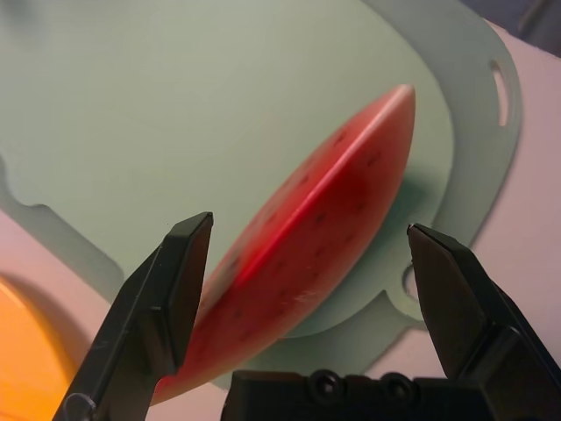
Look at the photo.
Who is nearer to the camera, the spot at (403, 387) or the spot at (288, 355)?
Answer:
the spot at (403, 387)
Please estimate how far the spot at (403, 387) lies from the spot at (305, 337).
Answer:
12.8 centimetres
From the camera, how far is the spot at (441, 308)?
Answer:
9.9 centimetres
Check which of the spot at (305, 337) and the spot at (448, 388) is farther from the camera.
Answer:
the spot at (305, 337)
The spot at (358, 281): more than 9.8 centimetres from the lens or not?
Answer:
yes
camera to the spot at (326, 319) distance pls
Answer:
17.8 centimetres
Give the 3D distance separating the spot at (326, 319) and the spot at (358, 281).
Answer:
2.7 centimetres
